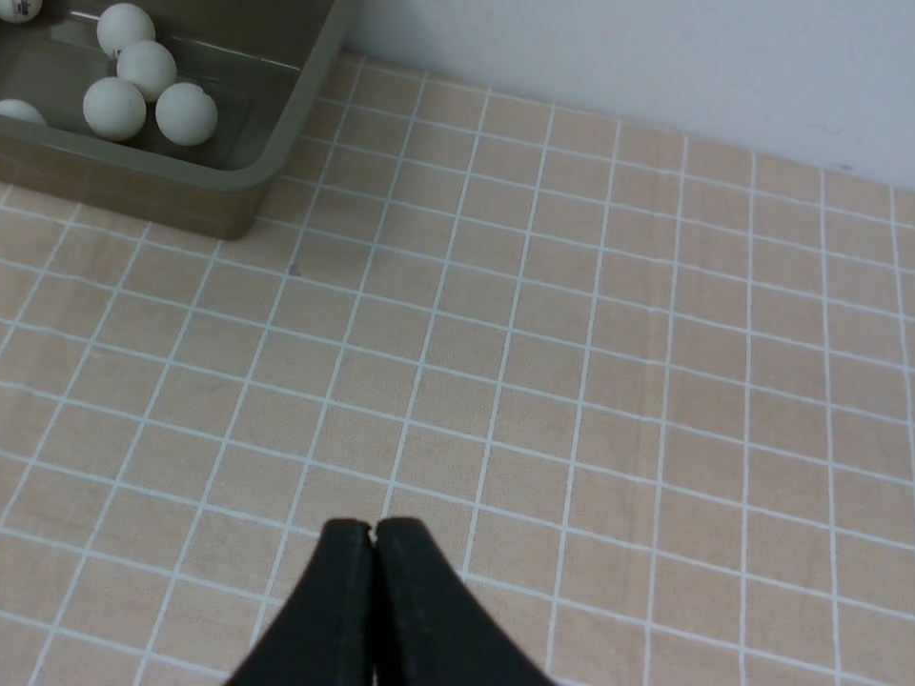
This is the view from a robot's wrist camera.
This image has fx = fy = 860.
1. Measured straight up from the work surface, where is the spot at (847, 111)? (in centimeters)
Its height is 4.5 cm.
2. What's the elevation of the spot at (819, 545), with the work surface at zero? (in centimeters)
Its height is 0.0 cm.
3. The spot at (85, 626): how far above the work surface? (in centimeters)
Its height is 0.0 cm.
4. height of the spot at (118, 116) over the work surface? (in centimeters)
Its height is 2.8 cm.
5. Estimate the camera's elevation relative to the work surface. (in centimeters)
It's 44.1 cm up.
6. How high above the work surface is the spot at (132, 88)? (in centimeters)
It's 3.4 cm up.
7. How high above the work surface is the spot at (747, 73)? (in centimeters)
Its height is 5.6 cm.
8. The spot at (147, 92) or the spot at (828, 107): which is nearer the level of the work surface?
It's the spot at (147, 92).
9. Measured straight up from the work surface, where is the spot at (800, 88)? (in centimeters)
It's 5.5 cm up.
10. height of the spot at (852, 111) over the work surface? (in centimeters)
It's 4.6 cm up.
